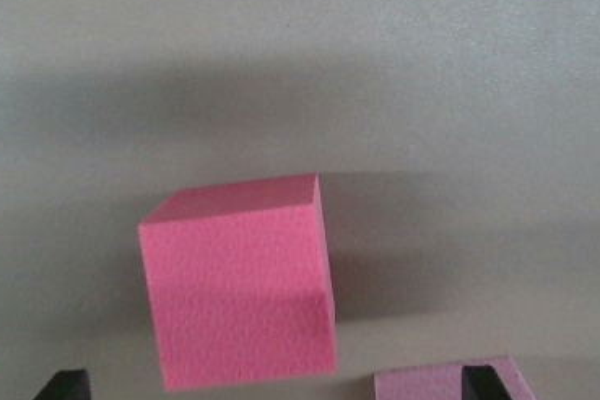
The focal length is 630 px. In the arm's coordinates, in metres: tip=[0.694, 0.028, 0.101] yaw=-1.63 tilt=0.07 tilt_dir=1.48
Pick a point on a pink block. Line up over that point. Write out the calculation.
Pink block: at (234, 254)
Going straight down, the gripper lands at: (295, 308)
Gap right in the picture ≈ -0.020 m
Gap up in the picture ≈ 0.019 m
Picture right, in the arm's axes = (cos(yaw), sin(yaw)) = (cos(-1.63), sin(-1.63)) = (-0.059, -0.998)
Picture up, in the arm's axes = (-sin(yaw), cos(yaw)) = (0.998, -0.059)
Move = gap right × picture right + gap up × picture up = -0.020 × (-0.059, -0.998) + 0.019 × (0.998, -0.059) = (0.020, 0.019) m
Goal = tip + move = (0.694, 0.028) + (0.020, 0.019) = (0.714, 0.047) m
Distance to move = √(0.020² + 0.019²) = 0.028 m
Already lined up (within 0.02 m)? 0.028 ≥ 0.02, so no
